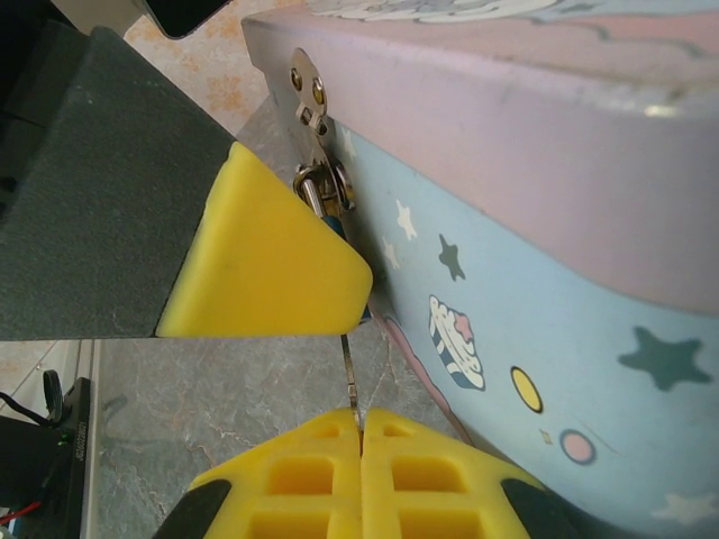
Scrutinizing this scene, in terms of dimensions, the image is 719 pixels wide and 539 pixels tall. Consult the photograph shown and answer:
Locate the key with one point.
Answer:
(351, 376)

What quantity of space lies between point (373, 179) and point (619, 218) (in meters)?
0.051

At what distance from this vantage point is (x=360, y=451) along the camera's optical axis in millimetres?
72

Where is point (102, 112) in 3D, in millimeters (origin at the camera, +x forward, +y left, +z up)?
(74, 45, 26)

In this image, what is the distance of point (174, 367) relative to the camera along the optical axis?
344 mm

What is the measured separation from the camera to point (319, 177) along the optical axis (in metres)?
0.101

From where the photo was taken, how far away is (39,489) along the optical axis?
1.131 feet

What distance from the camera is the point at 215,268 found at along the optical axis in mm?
75

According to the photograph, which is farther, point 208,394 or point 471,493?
point 208,394

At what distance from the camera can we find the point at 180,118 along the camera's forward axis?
7.7 centimetres

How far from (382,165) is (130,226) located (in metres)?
0.044

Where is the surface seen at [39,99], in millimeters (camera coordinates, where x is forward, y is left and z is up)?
(78, 58, 30)

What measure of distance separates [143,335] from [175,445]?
9.90 inches

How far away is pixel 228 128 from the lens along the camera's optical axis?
629 mm

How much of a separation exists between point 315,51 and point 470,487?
8.0cm

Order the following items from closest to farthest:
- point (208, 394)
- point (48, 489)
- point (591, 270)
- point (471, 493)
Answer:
point (591, 270), point (471, 493), point (208, 394), point (48, 489)

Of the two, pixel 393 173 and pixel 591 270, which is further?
pixel 393 173

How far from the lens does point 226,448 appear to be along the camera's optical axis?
9.77 inches
